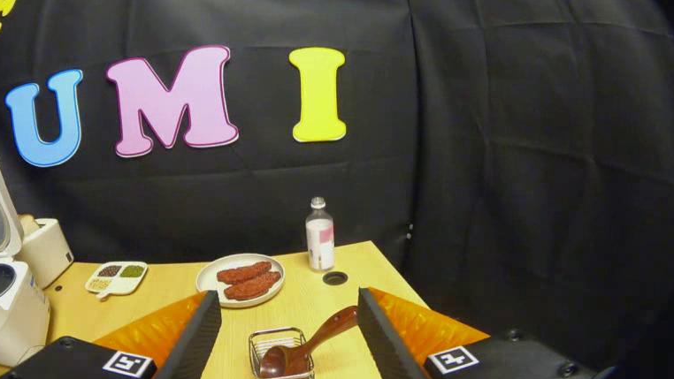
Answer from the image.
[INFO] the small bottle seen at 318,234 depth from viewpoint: 60.9 cm
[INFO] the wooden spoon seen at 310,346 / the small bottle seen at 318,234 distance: 34.7 cm
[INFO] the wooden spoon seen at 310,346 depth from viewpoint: 27.4 cm
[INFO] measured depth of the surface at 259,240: 83.0 cm
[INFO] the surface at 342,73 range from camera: 79.9 cm
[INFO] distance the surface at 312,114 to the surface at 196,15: 47.9 cm
